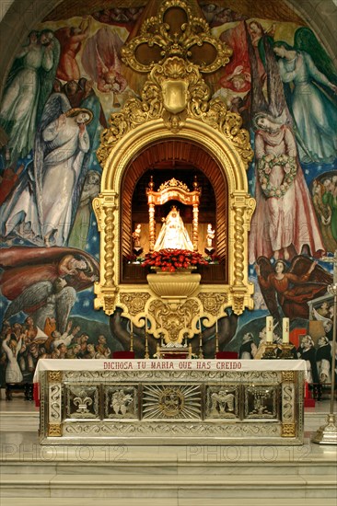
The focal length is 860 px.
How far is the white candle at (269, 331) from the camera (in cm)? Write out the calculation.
Edge pixels: (269, 315), (269, 343)
Actual size ≈ 33.0 cm
Apparent size = 343 − 315 = 28 px
Depth = focal length × actual size ÷ apparent size = 860 × 33.0 ÷ 28 = 1013.6 cm
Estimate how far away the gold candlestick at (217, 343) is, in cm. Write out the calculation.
Edge pixels: (217, 332), (217, 353)
Actual size ≈ 34.0 cm
Apparent size = 353 − 332 = 21 px
Depth = focal length × actual size ÷ apparent size = 860 × 34.0 ÷ 21 = 1392.4 cm
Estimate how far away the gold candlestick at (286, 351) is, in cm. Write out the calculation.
Edge pixels: (288, 342), (288, 359)
Actual size ≈ 20.1 cm
Apparent size = 359 − 342 = 17 px
Depth = focal length × actual size ÷ apparent size = 860 × 20.1 ÷ 17 = 1016.8 cm
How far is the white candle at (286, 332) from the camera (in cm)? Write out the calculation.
Edge pixels: (285, 317), (285, 344)
Actual size ≈ 32.2 cm
Apparent size = 344 − 317 = 27 px
Depth = focal length × actual size ÷ apparent size = 860 × 32.2 ÷ 27 = 1025.6 cm
